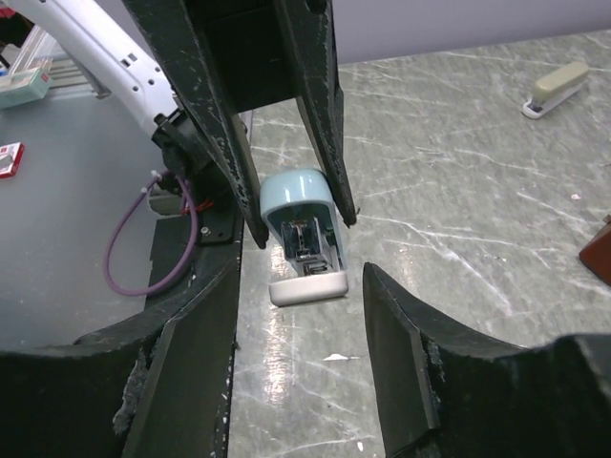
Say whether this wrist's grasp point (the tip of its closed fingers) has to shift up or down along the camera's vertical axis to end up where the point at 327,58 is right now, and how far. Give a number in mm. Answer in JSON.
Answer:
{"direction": "up", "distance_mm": 78}

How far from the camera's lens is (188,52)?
128mm

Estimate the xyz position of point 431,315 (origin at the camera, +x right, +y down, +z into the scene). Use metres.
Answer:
(0.030, 0.022, 0.093)

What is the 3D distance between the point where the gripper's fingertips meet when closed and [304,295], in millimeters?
20

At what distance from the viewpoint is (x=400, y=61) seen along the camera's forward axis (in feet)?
2.146

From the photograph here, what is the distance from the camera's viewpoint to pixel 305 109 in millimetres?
140

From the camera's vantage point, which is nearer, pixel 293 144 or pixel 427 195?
pixel 427 195

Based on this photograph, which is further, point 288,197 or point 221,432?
point 221,432

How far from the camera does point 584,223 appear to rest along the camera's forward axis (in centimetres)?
45.3

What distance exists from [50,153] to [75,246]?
22.4 centimetres

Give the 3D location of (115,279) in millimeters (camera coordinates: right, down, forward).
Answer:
(-260, 69, 496)

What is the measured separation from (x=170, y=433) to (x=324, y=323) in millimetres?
362

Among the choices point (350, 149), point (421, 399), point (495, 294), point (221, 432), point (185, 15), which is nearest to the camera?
point (421, 399)

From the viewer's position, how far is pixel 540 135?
0.531 metres

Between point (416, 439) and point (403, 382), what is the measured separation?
0.011 metres

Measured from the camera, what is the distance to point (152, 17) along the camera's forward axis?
12.2 cm

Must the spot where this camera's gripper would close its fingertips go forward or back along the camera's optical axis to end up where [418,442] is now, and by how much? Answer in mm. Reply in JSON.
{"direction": "back", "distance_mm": 75}

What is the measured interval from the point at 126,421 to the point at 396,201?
47.0 centimetres

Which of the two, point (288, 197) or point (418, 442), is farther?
point (288, 197)

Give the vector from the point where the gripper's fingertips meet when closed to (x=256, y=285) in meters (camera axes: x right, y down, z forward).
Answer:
(-0.064, 0.055, 0.319)

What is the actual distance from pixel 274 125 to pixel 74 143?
0.355 metres

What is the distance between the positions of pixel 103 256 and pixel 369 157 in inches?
15.78

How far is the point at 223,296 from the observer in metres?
0.122

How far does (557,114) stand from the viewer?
1.796 ft

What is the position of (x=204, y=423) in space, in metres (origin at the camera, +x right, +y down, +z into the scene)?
(-0.030, 0.055, 0.104)

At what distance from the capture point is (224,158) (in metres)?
0.139

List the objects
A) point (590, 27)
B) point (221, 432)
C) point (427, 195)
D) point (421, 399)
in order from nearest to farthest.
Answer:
point (421, 399) < point (221, 432) < point (427, 195) < point (590, 27)
